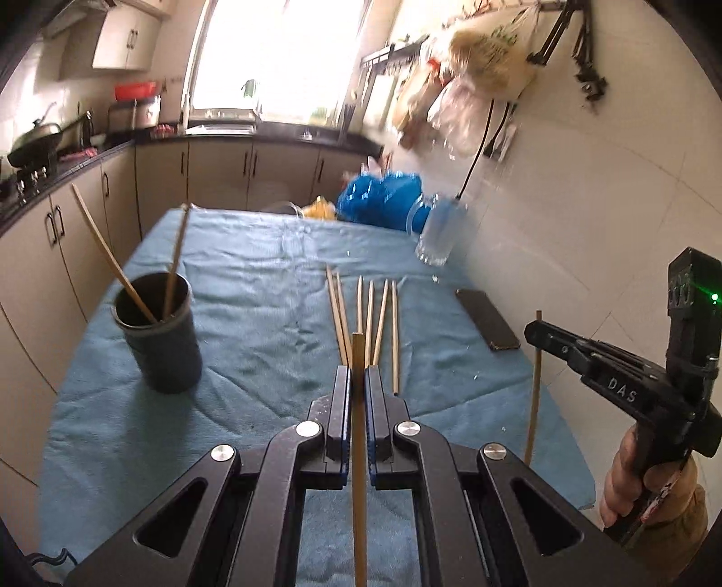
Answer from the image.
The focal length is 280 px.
the black phone at (488, 319) depth ... 19.2 inches.
depth to point (317, 315) ... 15.3 inches.
viewer distance to the blue cloth at (253, 289) ... 15.5 inches.
depth to the dark cup at (158, 334) ... 7.2 inches.
the blue bag at (384, 199) depth estimate ... 33.1 inches.
point (461, 409) z distance from camera ... 12.5 inches.
